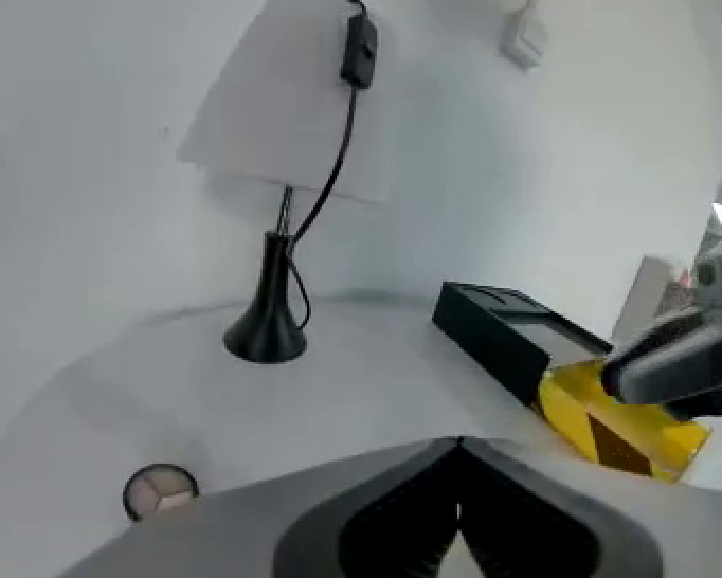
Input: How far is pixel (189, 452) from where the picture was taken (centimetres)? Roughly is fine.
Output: 24 centimetres
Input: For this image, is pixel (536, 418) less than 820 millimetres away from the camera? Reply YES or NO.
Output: YES
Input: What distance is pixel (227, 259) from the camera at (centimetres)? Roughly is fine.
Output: 50 centimetres
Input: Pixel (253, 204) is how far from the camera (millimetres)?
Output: 483 millimetres
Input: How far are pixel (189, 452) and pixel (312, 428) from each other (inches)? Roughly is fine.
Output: 4 inches
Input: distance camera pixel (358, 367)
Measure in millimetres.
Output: 399 millimetres
